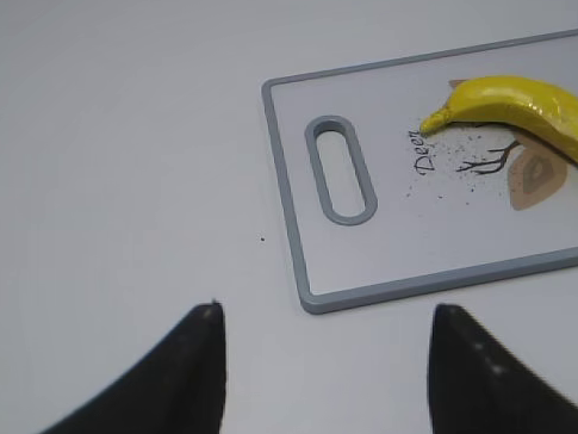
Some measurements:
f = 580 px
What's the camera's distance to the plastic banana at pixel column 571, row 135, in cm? About 40.8 cm.
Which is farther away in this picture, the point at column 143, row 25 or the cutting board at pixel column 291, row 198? The point at column 143, row 25.
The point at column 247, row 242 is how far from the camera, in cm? About 41.7 cm.
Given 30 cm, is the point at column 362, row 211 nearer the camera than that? Nope.
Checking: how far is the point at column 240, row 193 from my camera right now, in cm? About 44.4 cm.
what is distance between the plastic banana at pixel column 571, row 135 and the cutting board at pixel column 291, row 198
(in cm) About 20.6 cm.
